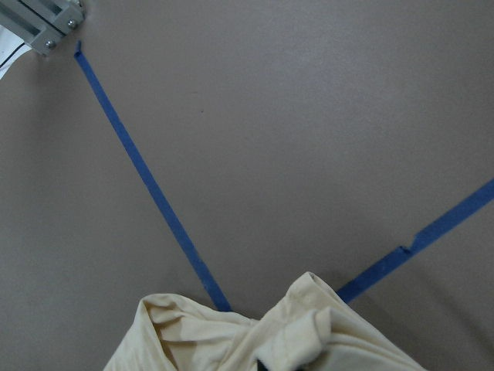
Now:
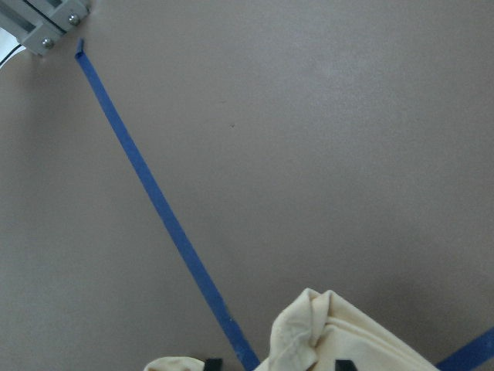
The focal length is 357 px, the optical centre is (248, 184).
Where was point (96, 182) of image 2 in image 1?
[94, 160]
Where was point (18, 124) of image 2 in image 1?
[27, 114]
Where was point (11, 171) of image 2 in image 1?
[23, 153]
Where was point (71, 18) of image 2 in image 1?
[70, 23]
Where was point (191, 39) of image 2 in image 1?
[170, 40]
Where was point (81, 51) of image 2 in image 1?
[79, 51]
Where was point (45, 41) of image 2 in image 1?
[48, 42]
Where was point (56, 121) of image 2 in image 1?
[60, 111]
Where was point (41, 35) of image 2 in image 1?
[45, 37]
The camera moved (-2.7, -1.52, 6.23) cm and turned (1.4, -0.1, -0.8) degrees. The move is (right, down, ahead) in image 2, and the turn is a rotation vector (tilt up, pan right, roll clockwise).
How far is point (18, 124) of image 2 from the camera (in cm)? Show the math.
In image 1: (27, 114)
Lens distortion: small
Corrected for the turn = (27, 114) rotated by (-1.4, 0.1, 0.8) degrees = (30, 120)
Shift in x = 30 - 18 = 12 px
Pixels from centre = 30 - 248 = -218 px
Depth = (focal length * move right - pixels from centre * move ahead) / shift = (357 * (-2.7) - (-218) * 6.23) / 12 = (-963.9 - (-1358.14)) / 12 = 394.24 / 12 = 32.9 cm
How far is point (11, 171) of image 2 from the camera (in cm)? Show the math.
In image 1: (23, 153)
Lens distortion: small
Corrected for the turn = (23, 153) rotated by (-1.4, 0.1, 0.8) degrees = (25, 159)
Shift in x = 25 - 11 = 14 px
Pixels from centre = 25 - 248 = -223 px
Depth = (focal length * move right - pixels from centre * move ahead) / shift = (357 * (-2.7) - (-223) * 6.23) / 14 = (-963.9 - (-1389.29)) / 14 = 425.39 / 14 = 30.4 cm
